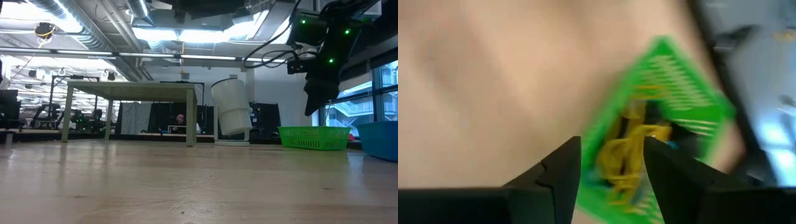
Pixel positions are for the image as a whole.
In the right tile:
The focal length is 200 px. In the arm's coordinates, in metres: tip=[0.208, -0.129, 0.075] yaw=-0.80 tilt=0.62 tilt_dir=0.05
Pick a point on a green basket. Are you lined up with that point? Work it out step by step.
Green basket: at (671, 87)
Where the gripper would land, going straight down: (566, 138)
Gap right in the image ≈ 0.105 m
Gap up in the image ≈ 0.053 m
Image right, in the arm's axes = (cos(yaw), sin(yaw)) = (cos(-0.80), sin(-0.80)) = (0.697, -0.717)
Image up, in the arm's axes = (-sin(yaw), cos(yaw)) = (0.717, 0.697)
Move = gap right * image right + gap up * image up = 0.105 * (0.697, -0.717) + 0.053 * (0.717, 0.697) = (0.111, -0.038) m
Target = tip + move = (0.208, -0.129) + (0.111, -0.038) = (0.319, -0.167) m
Length of the move = sqrt(0.111^2 + (-0.038)^2) = 0.117 m
Lined up (within 0.02 m)? 0.117 >= 0.02, so no
